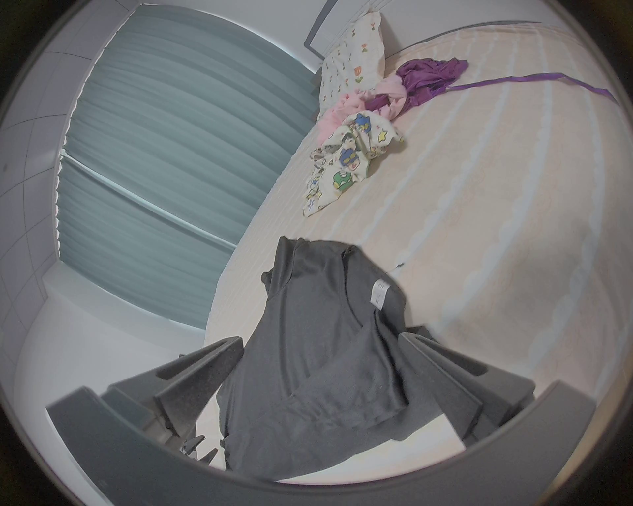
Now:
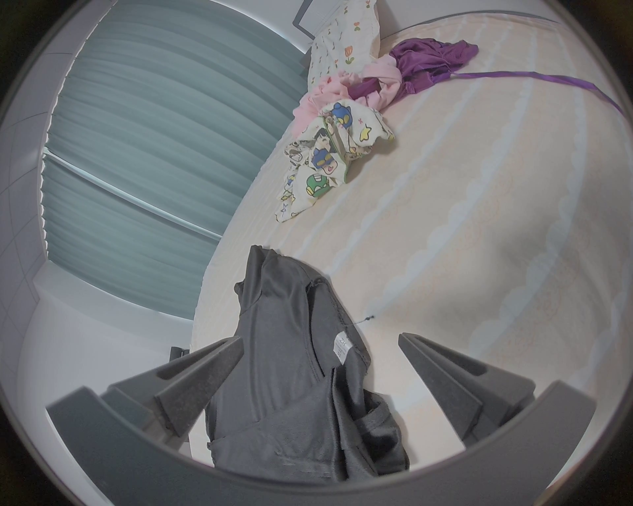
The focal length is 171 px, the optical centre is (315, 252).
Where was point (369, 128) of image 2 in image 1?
[385, 132]
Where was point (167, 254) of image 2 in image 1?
[181, 262]
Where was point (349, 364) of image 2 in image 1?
[388, 304]
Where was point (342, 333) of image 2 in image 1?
[379, 280]
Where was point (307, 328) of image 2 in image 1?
[342, 290]
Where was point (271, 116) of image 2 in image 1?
[284, 132]
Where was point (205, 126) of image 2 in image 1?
[222, 139]
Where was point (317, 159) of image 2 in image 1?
[344, 158]
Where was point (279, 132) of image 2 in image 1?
[292, 147]
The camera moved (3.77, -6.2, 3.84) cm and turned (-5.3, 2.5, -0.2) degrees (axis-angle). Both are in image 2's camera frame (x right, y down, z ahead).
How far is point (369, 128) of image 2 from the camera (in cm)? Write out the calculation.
Match in image 1: (385, 132)
Lens distortion: too large to triangulate
Depth by eye ≈ 17.3 cm
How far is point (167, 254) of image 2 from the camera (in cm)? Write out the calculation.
Match in image 1: (181, 262)
Lens distortion: too large to triangulate
Depth by eye ≈ 144.9 cm
